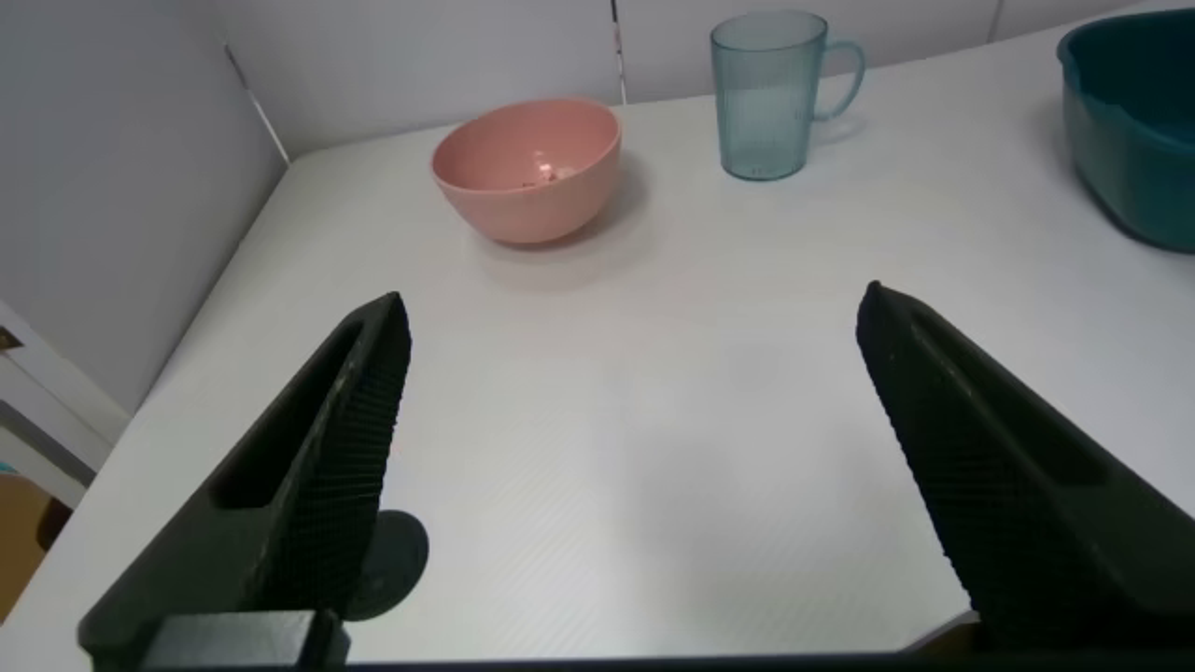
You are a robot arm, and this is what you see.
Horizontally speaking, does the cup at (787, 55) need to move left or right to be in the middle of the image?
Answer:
left
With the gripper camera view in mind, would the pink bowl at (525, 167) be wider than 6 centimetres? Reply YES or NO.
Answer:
YES
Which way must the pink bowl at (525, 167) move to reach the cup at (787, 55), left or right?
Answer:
right
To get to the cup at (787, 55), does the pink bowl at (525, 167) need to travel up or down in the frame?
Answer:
up
